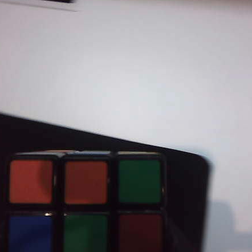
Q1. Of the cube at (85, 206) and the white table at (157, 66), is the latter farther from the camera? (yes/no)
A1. Yes.

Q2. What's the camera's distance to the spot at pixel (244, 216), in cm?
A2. 28.7 cm.

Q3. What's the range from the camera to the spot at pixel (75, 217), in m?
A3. 0.091 m.

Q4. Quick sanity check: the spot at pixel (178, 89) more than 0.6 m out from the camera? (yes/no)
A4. No.

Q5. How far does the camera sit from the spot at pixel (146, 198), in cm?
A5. 9.4 cm.

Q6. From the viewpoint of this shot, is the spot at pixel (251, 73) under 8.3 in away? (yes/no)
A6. No.

